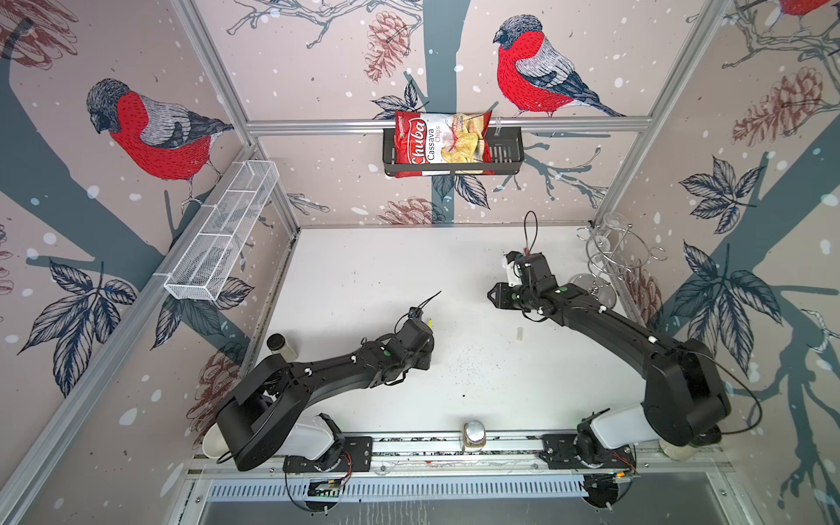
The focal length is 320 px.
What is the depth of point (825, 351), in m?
0.533
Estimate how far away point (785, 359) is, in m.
0.600
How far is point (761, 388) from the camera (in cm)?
64.0
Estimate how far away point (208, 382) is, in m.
0.806
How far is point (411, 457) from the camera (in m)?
0.750
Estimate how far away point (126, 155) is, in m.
0.604
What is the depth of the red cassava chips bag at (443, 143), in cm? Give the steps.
Edge pixels: (442, 112), (444, 174)
Real size ≈ 16.5 cm
Apparent size = √((444 - 442)² + (174 - 112)²) = 62 px
Depth = focal length · real size / apparent size = 320 · 16.5 / 62 = 85.2 cm
